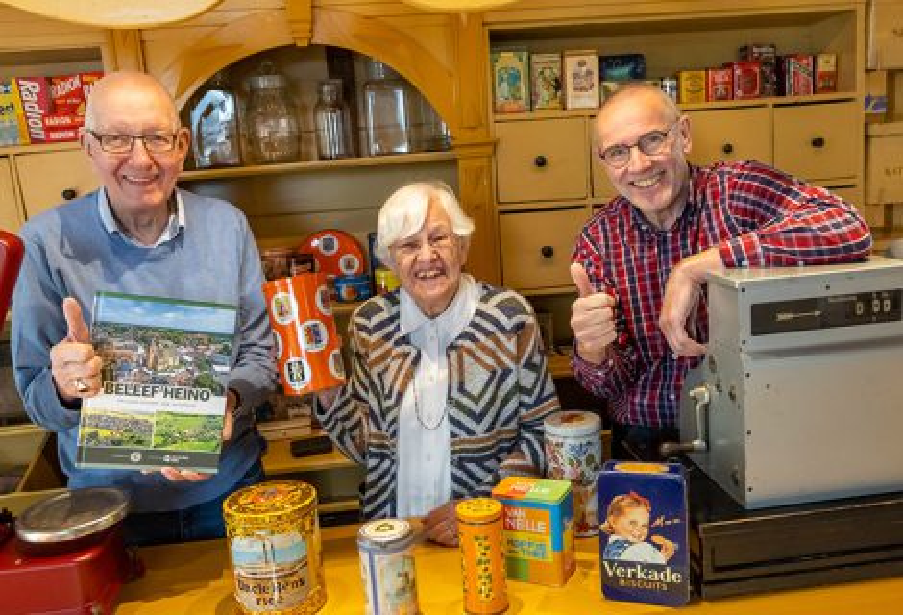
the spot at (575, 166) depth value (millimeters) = 3645
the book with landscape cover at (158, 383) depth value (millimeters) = 2039
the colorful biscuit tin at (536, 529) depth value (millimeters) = 2013
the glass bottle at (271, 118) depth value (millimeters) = 3675
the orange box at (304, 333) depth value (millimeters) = 2064
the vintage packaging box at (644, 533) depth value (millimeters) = 1936
